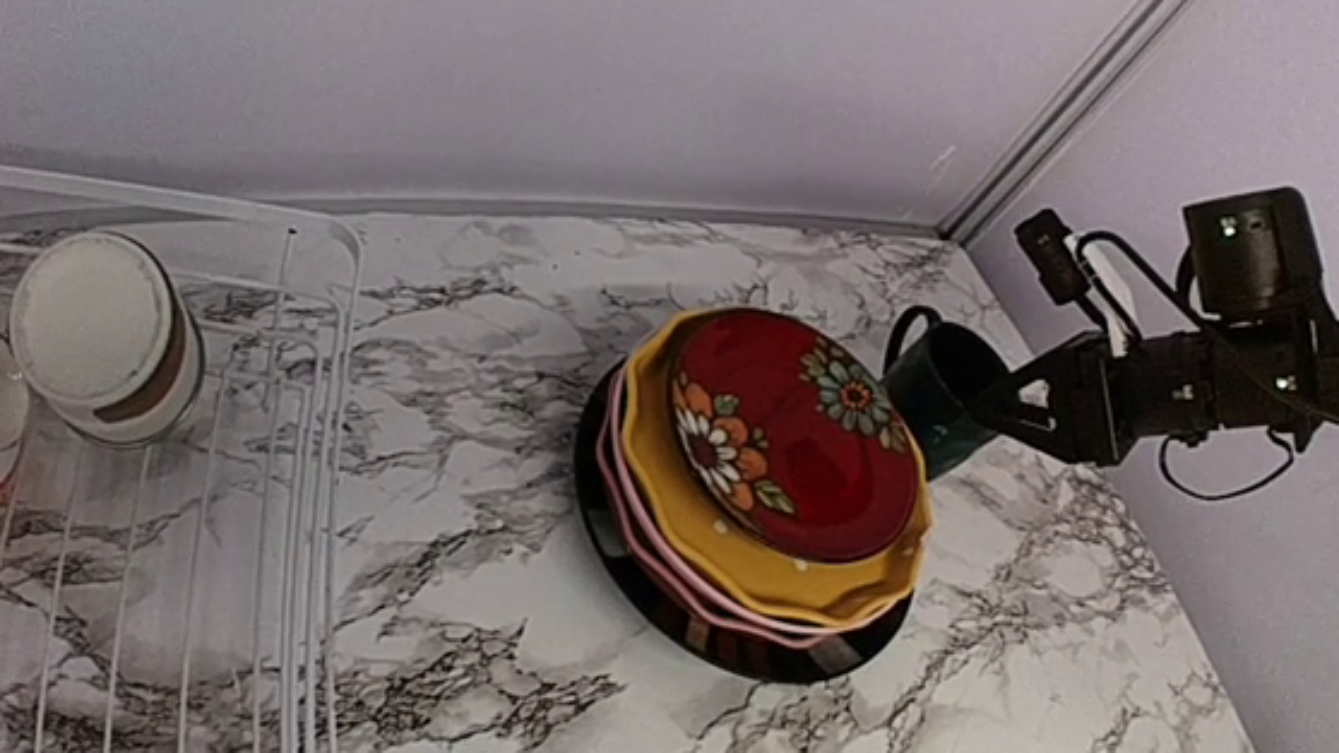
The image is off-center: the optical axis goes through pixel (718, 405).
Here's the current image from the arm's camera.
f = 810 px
[request] What is the 3D position of the dark teal mug relative to the camera, given as x, y, z in cm with axes x right, y down, z forward?
[reply] (13.8, -1.8, 51.6)
